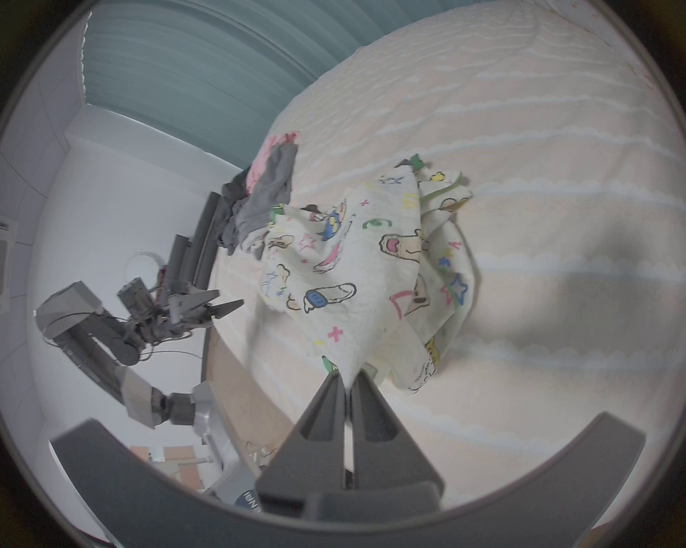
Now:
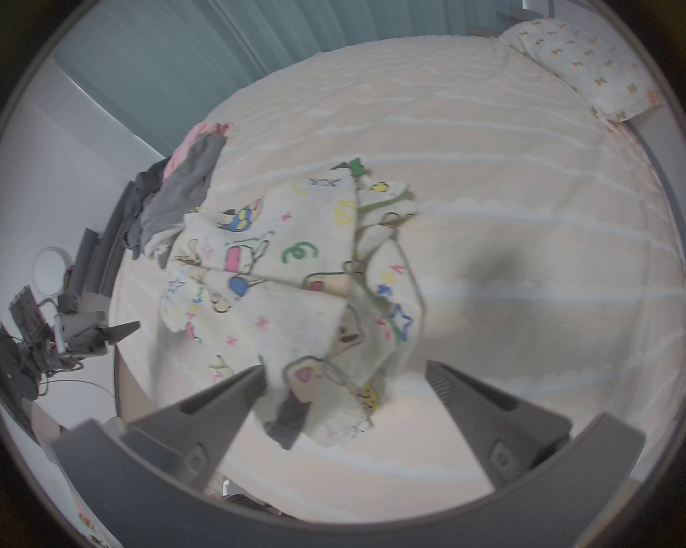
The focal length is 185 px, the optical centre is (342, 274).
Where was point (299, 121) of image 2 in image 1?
[360, 123]
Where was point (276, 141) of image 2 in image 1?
[344, 144]
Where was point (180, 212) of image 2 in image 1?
[270, 213]
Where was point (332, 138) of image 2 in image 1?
[392, 136]
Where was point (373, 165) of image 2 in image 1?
[431, 157]
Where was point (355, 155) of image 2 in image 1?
[414, 150]
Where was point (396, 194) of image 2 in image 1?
[452, 182]
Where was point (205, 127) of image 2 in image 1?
[275, 139]
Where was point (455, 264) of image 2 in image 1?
[507, 239]
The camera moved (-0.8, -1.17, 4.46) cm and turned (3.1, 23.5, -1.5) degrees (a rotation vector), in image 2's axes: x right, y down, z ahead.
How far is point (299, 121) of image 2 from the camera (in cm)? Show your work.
Same point in image 1: (360, 123)
Lens distortion: too large to triangulate
Depth by eye ≈ 28.0 cm
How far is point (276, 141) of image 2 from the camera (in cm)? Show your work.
Same point in image 1: (344, 144)
Lens distortion: too large to triangulate
Depth by eye ≈ 28.1 cm
